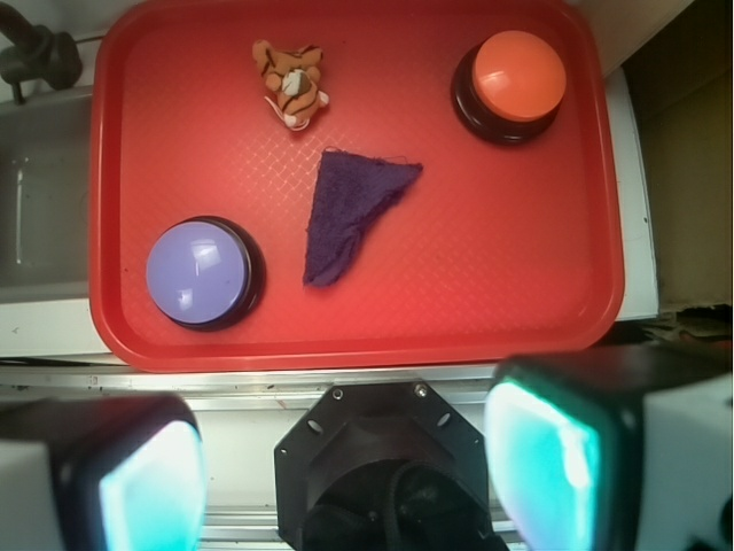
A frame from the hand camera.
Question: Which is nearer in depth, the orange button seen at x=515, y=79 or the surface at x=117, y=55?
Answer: orange button seen at x=515, y=79

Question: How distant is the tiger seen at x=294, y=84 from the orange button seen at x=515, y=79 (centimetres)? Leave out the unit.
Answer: 17

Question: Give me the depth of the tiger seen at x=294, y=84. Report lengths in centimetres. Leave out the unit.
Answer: 30

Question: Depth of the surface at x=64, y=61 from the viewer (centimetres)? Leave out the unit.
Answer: 31

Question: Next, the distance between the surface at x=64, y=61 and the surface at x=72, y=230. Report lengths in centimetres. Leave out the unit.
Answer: 15

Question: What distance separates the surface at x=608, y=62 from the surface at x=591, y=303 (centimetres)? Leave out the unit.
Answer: 21

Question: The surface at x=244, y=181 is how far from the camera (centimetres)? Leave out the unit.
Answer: 32

